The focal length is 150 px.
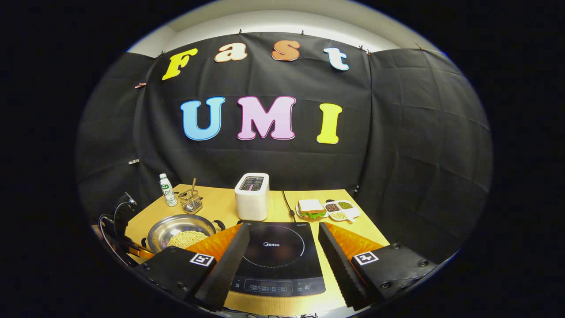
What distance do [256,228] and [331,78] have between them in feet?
3.843

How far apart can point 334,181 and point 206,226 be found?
0.956 m

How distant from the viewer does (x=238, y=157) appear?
3.170 feet

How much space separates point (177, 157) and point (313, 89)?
1155mm

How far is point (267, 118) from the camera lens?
2.986ft

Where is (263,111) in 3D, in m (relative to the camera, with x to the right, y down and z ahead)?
(-0.137, -0.380, 0.895)

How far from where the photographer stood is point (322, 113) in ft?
3.068

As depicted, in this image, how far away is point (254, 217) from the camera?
1.850ft

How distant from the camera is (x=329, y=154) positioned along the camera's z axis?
40.12 inches

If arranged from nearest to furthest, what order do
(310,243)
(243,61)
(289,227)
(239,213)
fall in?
(310,243), (289,227), (239,213), (243,61)

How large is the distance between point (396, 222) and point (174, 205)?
1466 mm

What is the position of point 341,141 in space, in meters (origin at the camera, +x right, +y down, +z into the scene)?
(0.428, -0.180, 1.001)

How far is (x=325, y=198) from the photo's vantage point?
782 millimetres

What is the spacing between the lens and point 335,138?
3.252ft

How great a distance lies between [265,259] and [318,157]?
0.843m

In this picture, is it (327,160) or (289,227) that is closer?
(289,227)

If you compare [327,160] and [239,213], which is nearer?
[239,213]

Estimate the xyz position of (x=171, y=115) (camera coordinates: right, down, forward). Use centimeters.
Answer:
(-83.8, -39.2, 76.1)

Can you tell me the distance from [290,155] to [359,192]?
0.718m

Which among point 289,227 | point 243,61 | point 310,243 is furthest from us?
point 243,61

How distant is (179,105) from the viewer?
0.758 m

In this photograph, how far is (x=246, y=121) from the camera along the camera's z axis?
896mm

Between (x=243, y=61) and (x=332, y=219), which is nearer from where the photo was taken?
(x=332, y=219)
